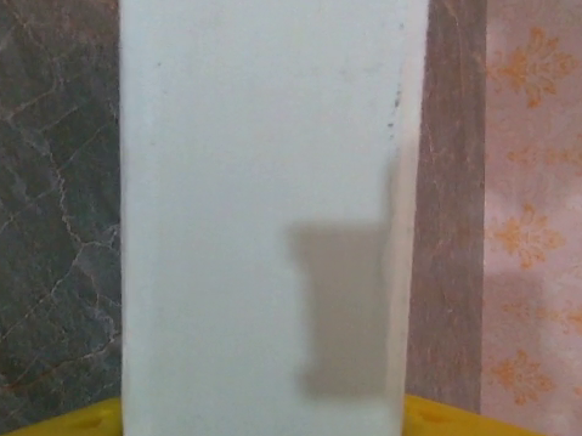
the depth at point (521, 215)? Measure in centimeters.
43.0 centimeters
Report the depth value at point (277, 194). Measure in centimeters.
6.2 centimeters
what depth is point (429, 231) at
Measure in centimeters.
34.4 centimeters
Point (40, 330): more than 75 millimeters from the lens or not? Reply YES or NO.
YES
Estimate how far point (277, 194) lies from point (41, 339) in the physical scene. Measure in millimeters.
100 millimeters
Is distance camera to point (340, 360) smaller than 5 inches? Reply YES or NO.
YES
